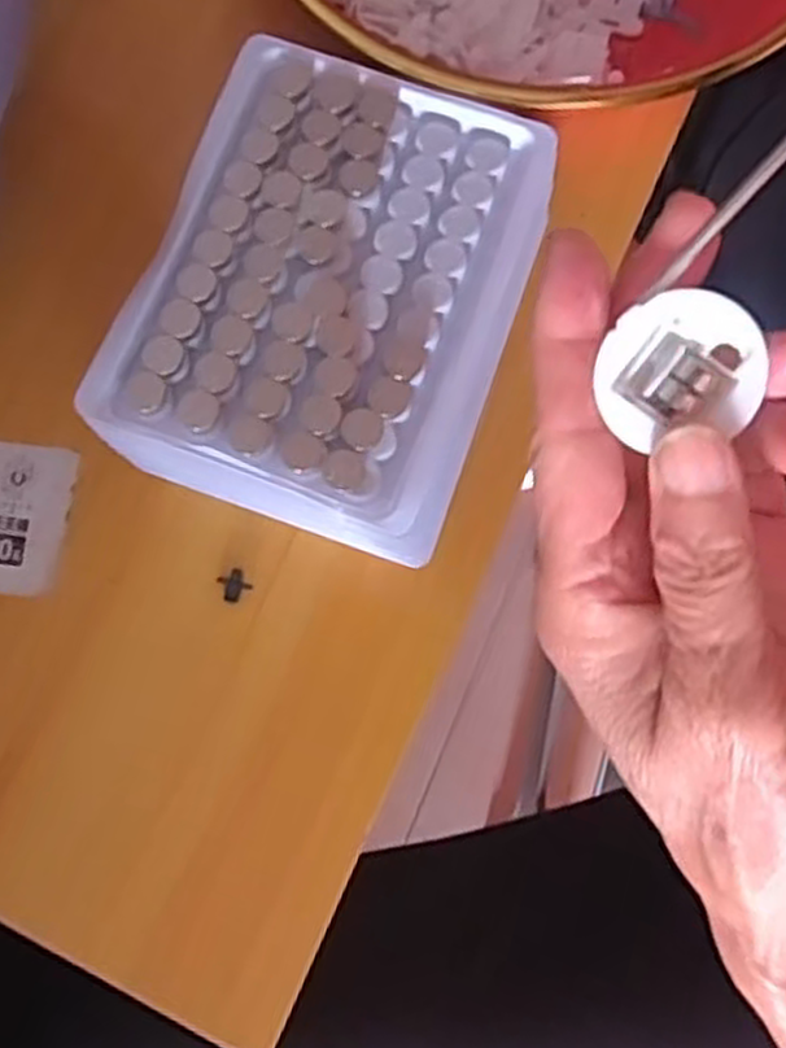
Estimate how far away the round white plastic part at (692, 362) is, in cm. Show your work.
Opposite edges: (592, 371), (769, 371)
Real size ≈ 3.6 cm
Size in the image = 769 − 592 = 177 px
Focal length ≈ 970 px
Depth = focal length × real size / size in the image = 970 × 3.6 / 177 = 19.7 cm
